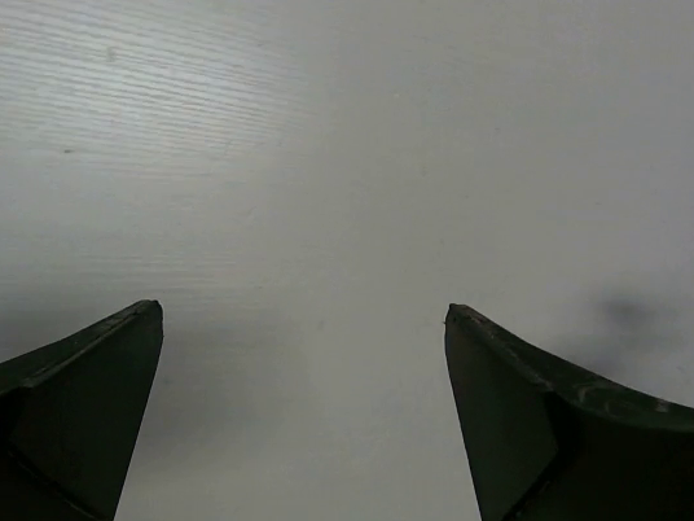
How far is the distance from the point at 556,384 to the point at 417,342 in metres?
0.275

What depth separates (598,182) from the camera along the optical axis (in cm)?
42.9

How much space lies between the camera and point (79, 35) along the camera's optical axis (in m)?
0.234

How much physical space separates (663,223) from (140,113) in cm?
45.9

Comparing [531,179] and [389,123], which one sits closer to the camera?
[389,123]

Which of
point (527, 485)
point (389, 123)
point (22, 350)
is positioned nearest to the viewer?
point (527, 485)

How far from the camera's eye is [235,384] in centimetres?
29.8

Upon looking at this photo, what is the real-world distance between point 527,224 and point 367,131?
0.157 m

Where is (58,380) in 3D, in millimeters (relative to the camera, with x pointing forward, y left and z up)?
(89, 52, -22)

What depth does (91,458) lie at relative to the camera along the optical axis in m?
0.102

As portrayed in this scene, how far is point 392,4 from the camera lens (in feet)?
1.027

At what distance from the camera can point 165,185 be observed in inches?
10.35

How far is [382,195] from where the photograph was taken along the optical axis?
329mm

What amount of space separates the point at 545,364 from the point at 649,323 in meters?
0.467

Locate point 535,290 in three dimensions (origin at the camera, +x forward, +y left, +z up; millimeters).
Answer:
(410, -149, -24)

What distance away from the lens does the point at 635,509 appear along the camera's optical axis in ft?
0.207

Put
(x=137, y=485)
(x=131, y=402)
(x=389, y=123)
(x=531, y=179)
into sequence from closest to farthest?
(x=131, y=402) < (x=137, y=485) < (x=389, y=123) < (x=531, y=179)

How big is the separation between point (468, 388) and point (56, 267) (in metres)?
0.211

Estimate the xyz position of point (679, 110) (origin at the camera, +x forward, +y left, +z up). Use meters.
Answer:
(0.469, -0.299, 0.135)

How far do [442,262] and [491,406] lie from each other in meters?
0.255

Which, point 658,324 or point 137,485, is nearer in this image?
point 137,485

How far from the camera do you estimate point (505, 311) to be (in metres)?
0.398

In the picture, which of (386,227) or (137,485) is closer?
(137,485)
